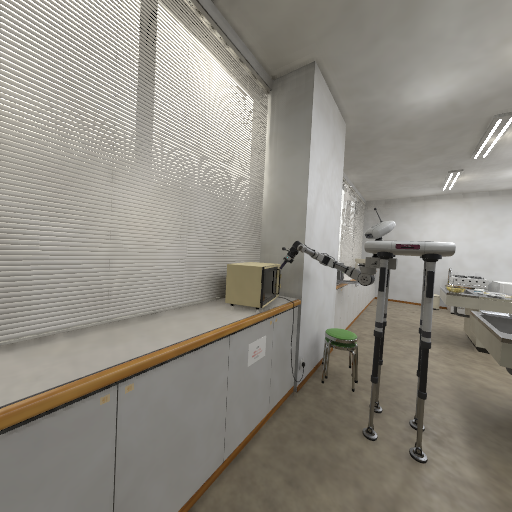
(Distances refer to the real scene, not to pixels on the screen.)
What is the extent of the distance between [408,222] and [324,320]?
534.5 centimetres

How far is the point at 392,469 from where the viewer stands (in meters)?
1.350

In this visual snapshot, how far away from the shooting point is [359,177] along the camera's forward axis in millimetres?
4850

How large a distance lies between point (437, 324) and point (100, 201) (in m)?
5.734

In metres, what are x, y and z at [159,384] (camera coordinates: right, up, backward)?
(-0.399, -0.531, -0.915)

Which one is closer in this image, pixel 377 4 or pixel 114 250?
pixel 114 250

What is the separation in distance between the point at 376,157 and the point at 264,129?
256.8cm

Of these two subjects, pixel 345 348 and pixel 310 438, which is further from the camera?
pixel 345 348

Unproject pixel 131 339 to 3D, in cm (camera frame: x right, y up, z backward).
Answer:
(-55.9, -37.5, -99.3)

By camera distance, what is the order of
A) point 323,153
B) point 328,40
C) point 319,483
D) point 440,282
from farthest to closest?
point 440,282 > point 323,153 > point 328,40 > point 319,483

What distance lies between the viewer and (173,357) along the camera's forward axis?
93.3 centimetres

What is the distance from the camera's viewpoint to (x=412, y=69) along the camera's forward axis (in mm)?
2005

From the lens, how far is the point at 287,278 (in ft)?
6.897

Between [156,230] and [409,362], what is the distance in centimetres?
322.9

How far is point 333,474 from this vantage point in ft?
4.266

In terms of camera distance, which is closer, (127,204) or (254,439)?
(127,204)

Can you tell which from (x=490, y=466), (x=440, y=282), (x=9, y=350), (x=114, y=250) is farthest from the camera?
(x=440, y=282)

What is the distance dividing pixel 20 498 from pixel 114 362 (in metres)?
0.357

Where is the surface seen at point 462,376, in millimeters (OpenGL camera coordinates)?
(2311, -1349, -2476)

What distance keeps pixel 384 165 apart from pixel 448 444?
13.504 feet

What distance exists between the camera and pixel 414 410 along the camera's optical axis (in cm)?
188.3

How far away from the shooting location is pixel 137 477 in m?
0.860

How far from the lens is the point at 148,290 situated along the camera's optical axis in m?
1.306
